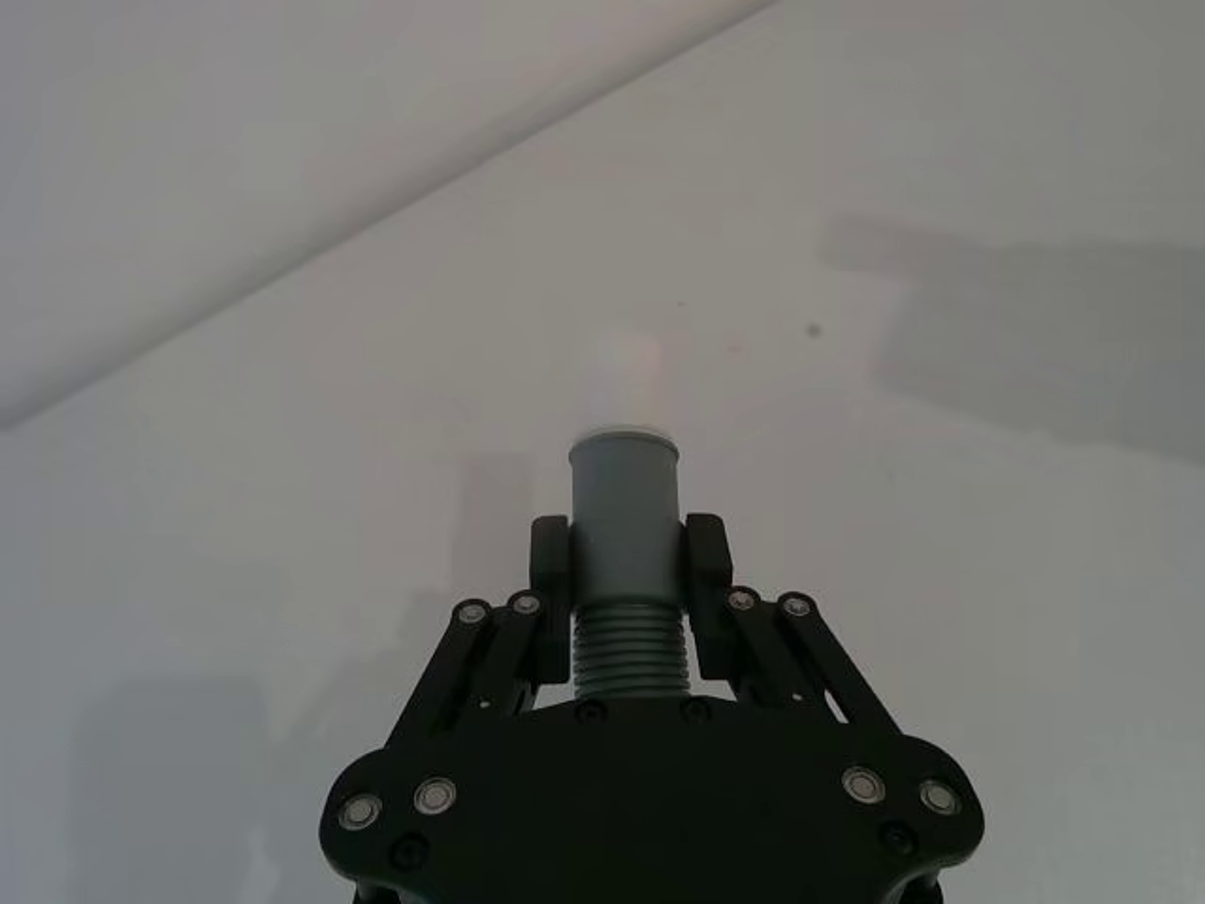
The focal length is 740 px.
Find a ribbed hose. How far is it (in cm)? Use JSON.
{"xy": [629, 645], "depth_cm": 14.9}
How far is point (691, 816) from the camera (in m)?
0.10
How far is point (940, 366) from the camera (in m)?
0.27
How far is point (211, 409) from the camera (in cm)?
27.0
